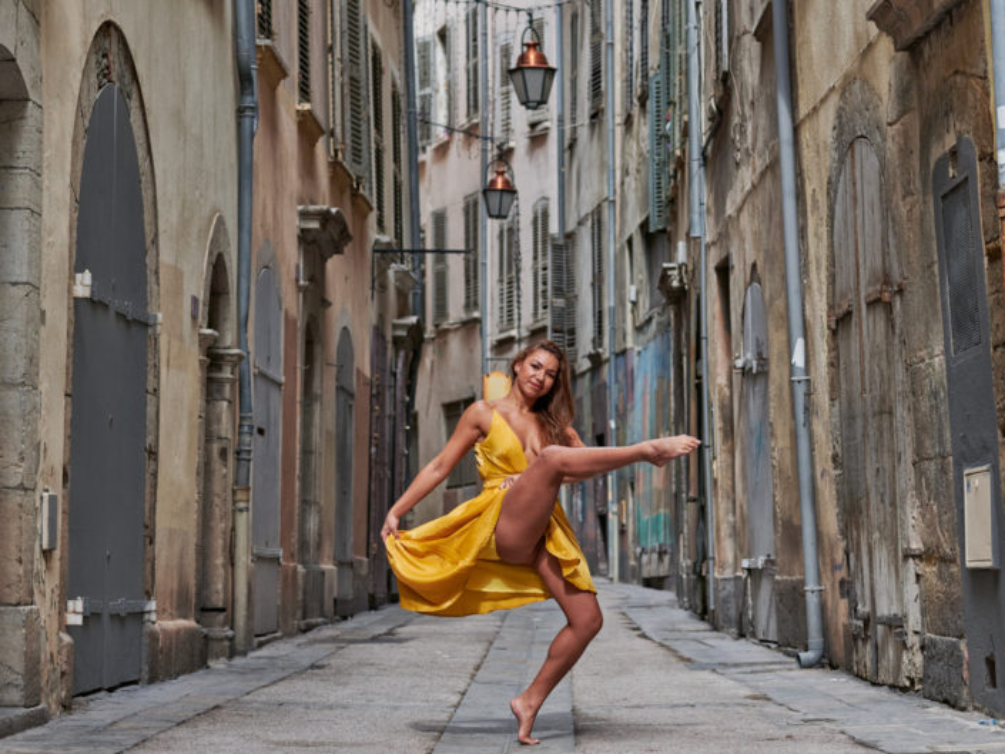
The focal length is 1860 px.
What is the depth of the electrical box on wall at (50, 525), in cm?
793.6
